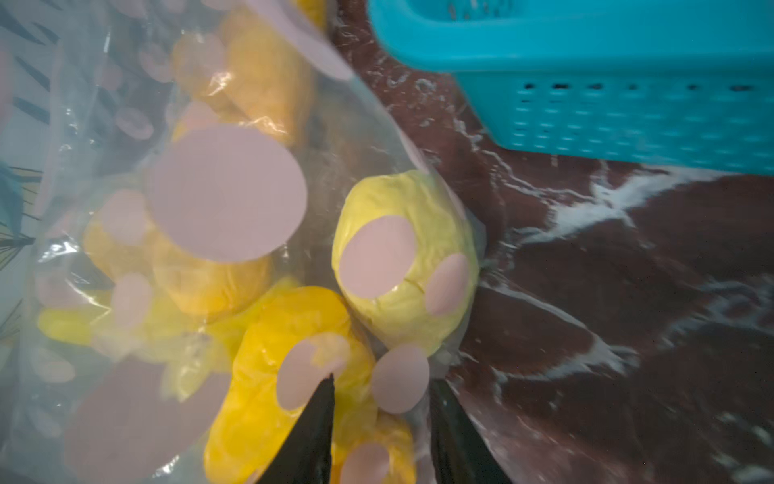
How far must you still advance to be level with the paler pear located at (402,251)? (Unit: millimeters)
25mm
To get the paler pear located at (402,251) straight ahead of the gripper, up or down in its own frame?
up
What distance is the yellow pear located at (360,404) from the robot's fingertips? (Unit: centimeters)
1.1cm
